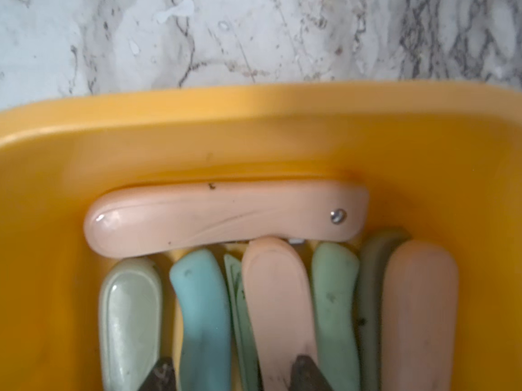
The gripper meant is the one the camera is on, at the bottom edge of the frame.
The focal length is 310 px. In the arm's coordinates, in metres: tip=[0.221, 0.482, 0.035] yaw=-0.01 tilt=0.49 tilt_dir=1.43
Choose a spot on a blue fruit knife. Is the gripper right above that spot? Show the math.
Blue fruit knife: pixel (204, 333)
Going straight down, the gripper lands at: (224, 358)
Gap right in the picture: about -0.007 m
Gap up in the picture: about 0.009 m
Picture right, in the arm's axes = (cos(yaw), sin(yaw)) = (cos(-0.01), sin(-0.01)) = (1.000, -0.010)
Picture up, in the arm's axes = (-sin(yaw), cos(yaw)) = (0.010, 1.000)
Move = gap right * picture right + gap up * picture up = -0.007 * (1.000, -0.010) + 0.009 * (0.010, 1.000) = (-0.007, 0.009) m
Target = tip + move = (0.221, 0.482) + (-0.007, 0.009) = (0.214, 0.491) m
Distance to move = sqrt((-0.007)^2 + 0.009^2) = 0.011 m
Lined up (within 0.02 m)? 0.011 < 0.02, so yes
